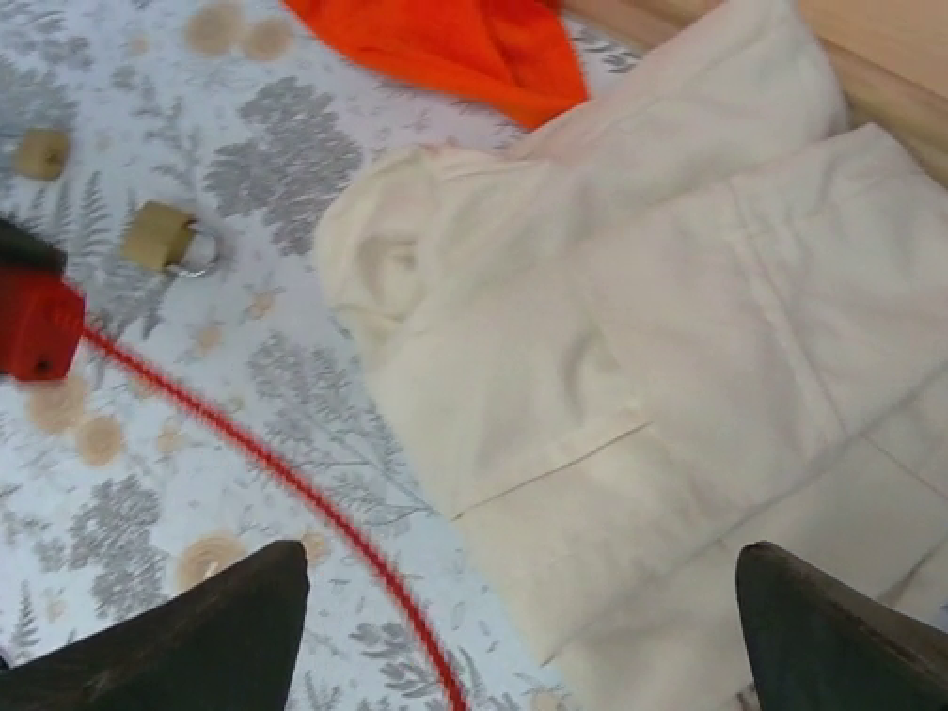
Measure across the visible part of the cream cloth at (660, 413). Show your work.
Physical size ≈ 23.7 cm
Edge pixels: (486, 573), (924, 172)
Size in pixels = √((924 - 486)² + (573 - 172)²) = 594 px
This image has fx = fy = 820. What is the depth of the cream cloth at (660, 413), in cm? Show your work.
Depth = focal length · physical size / size in pixels = 820 · 23.7 / 594 = 32.7 cm
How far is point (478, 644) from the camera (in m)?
0.365
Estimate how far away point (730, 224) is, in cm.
30.4
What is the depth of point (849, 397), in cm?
30.1
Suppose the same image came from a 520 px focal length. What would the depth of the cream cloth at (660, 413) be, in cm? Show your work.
Depth = focal length · physical size / size in pixels = 520 · 23.7 / 594 = 20.7 cm
